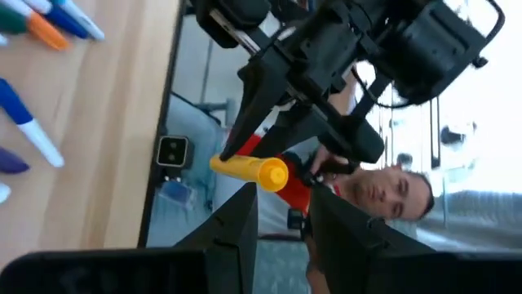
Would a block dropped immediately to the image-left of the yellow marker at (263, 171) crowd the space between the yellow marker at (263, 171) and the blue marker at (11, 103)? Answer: yes
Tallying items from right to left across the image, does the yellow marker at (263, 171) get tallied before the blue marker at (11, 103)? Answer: yes
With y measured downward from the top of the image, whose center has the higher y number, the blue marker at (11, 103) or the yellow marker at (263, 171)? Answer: the yellow marker
